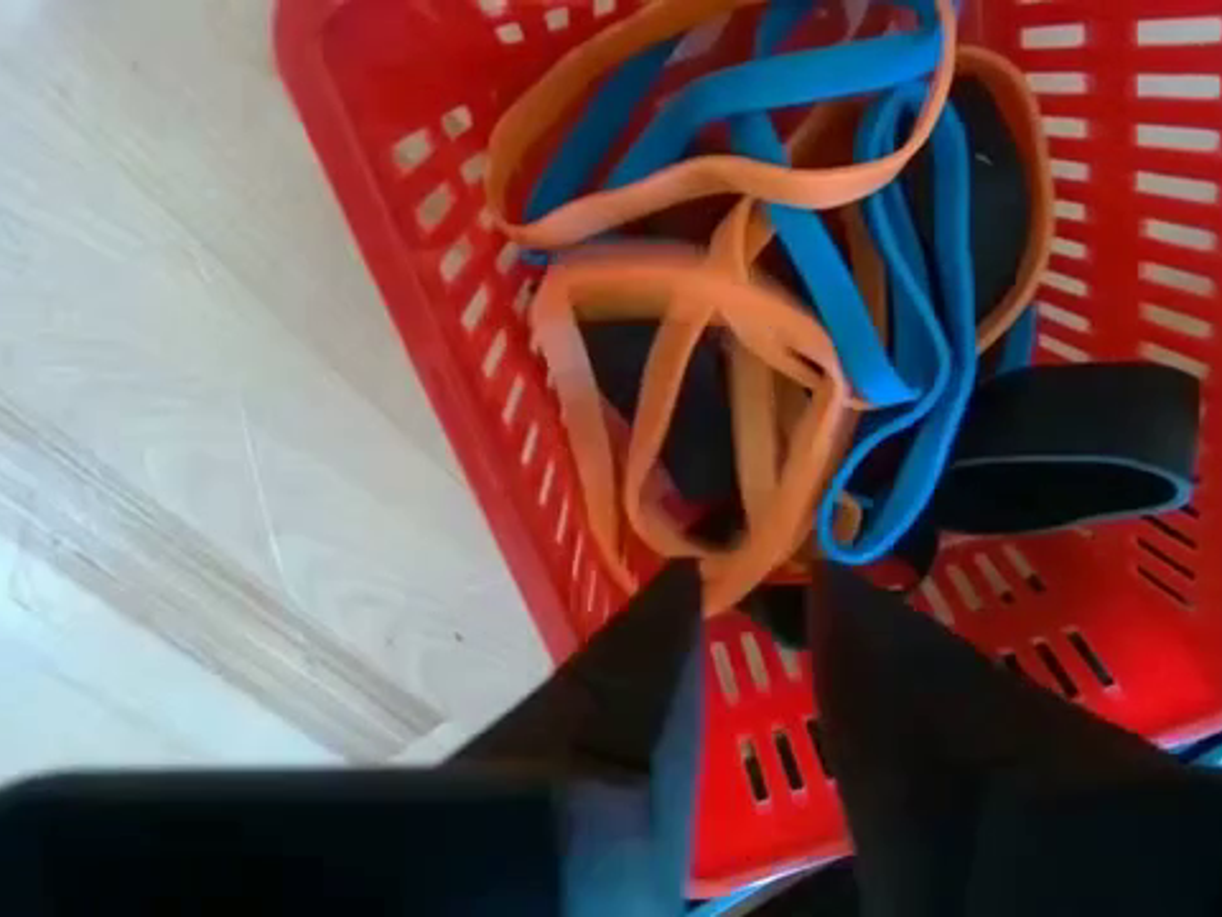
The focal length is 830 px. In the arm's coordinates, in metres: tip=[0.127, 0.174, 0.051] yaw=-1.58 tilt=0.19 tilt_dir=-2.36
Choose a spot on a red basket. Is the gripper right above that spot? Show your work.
Red basket: pixel (1123, 610)
Going straight down, the gripper lands at: (718, 457)
Gap right in the picture ≈ 0.082 m
Gap up in the picture ≈ -0.037 m
Picture right, in the arm's axes = (cos(yaw), sin(yaw)) = (cos(-1.58), sin(-1.58)) = (-0.009, -1.000)
Picture up, in the arm's axes = (-sin(yaw), cos(yaw)) = (1.000, -0.009)
Move = gap right * picture right + gap up * picture up = 0.082 * (-0.009, -1.000) + (-0.037) * (1.000, -0.009) = (-0.038, -0.082) m
New position = tip + move = (0.127, 0.174) + (-0.038, -0.082) = (0.089, 0.092) m
Distance to move = sqrt((-0.038)^2 + (-0.082)^2) = 0.090 m
Lined up (within 0.02 m)? 0.090 >= 0.02, so no
